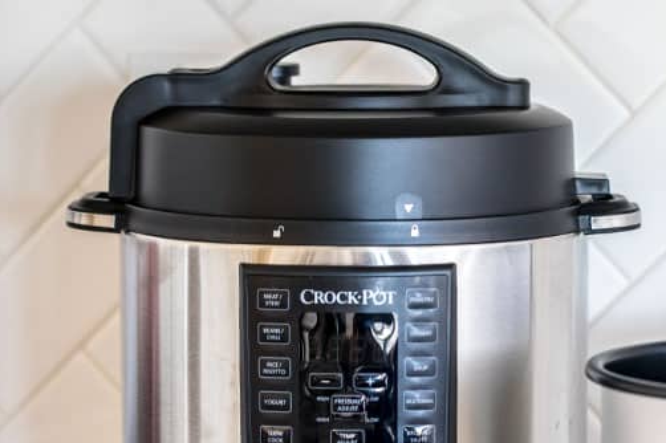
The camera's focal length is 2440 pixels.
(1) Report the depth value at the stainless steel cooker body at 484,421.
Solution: The stainless steel cooker body at 484,421 sits about 137.8 cm away.
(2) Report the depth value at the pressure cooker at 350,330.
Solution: The pressure cooker at 350,330 sits about 134.7 cm away.
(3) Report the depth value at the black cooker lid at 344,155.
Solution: The black cooker lid at 344,155 sits about 133.1 cm away.
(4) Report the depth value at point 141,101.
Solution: Point 141,101 sits about 139.8 cm away.
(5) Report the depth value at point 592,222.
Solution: Point 592,222 sits about 141.7 cm away.
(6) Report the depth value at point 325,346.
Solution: Point 325,346 sits about 134.9 cm away.
